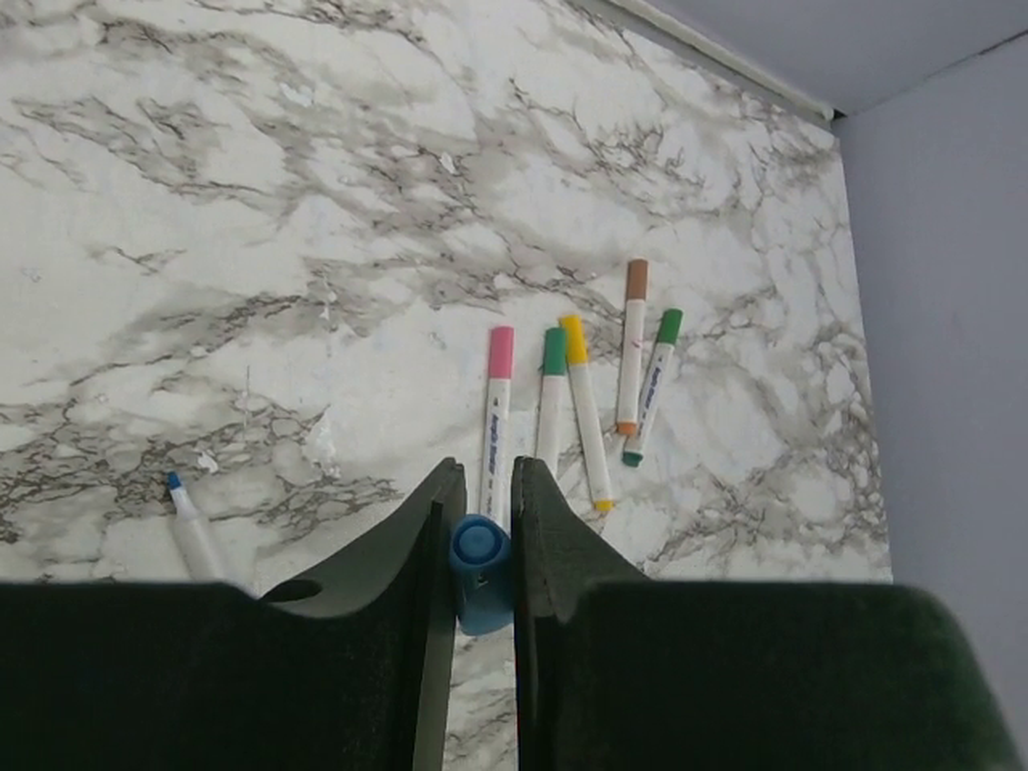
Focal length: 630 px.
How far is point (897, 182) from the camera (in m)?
0.68
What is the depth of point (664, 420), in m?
0.45
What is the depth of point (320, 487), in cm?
29.0
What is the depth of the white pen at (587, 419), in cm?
38.9
